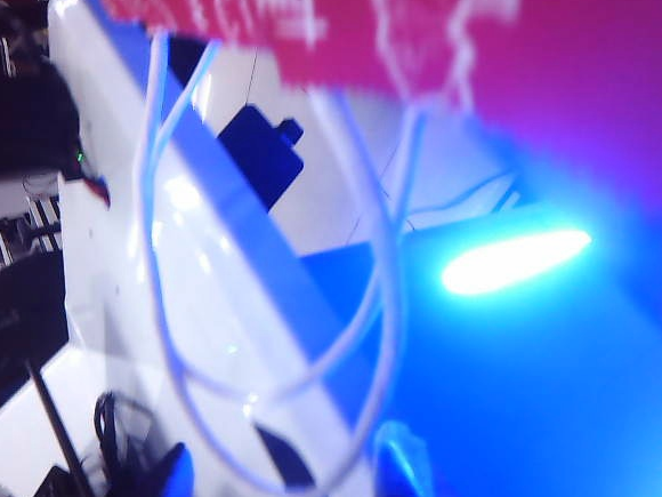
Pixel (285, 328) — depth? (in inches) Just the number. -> 7.6
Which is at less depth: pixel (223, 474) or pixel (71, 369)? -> pixel (223, 474)
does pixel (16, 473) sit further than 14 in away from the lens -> yep
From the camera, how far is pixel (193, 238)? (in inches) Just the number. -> 9.0
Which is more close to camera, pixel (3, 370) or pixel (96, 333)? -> pixel (96, 333)
